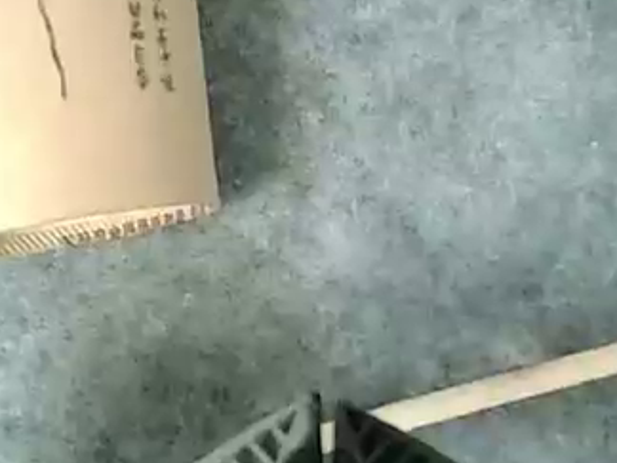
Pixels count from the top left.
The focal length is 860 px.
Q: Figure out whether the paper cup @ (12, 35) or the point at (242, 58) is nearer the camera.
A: It looks like the paper cup @ (12, 35) is nearer.
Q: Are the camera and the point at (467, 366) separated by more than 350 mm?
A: no
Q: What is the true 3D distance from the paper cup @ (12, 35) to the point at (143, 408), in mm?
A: I'd say 72 mm.
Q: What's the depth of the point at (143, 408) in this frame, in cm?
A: Depth: 16.2 cm.
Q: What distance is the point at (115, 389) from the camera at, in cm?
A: Its depth is about 16.3 cm.
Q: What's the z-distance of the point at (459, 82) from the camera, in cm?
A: Roughly 15.7 cm from the viewpoint.
